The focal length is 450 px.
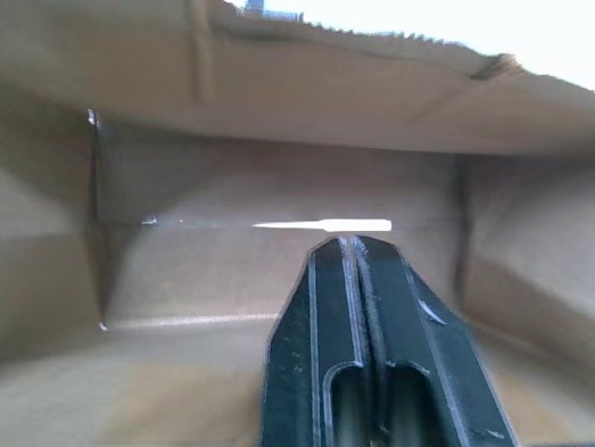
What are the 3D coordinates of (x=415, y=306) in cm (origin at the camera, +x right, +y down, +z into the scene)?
(1.8, 1.3, 6.9)

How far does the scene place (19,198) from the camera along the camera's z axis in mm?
156

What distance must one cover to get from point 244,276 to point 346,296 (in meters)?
0.17

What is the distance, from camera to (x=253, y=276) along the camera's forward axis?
0.24 metres

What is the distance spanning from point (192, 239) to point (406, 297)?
0.17 meters

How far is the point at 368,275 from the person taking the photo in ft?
0.24

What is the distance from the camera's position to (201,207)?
23.0 cm

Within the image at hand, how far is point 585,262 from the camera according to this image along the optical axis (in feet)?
0.50

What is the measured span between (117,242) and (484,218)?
183mm

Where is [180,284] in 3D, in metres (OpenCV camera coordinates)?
(-0.060, 0.031, 0.230)

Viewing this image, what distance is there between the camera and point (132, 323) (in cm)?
22.1

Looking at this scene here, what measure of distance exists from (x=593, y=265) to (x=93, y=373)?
17.0 centimetres

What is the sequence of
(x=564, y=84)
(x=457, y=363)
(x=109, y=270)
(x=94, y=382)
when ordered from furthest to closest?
(x=109, y=270) > (x=94, y=382) > (x=564, y=84) > (x=457, y=363)

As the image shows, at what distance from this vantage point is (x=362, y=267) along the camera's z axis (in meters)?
0.08

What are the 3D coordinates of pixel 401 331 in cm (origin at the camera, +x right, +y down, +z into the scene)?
(1.5, 1.6, 6.4)

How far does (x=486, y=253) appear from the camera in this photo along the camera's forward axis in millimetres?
219

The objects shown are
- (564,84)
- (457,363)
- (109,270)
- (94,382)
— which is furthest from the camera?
(109,270)

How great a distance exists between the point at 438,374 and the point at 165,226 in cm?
19.0

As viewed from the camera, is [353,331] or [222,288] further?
[222,288]

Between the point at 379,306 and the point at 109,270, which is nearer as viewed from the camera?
the point at 379,306

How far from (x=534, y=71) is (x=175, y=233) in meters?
0.18

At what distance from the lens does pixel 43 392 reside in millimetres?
128

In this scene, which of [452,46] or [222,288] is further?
[222,288]
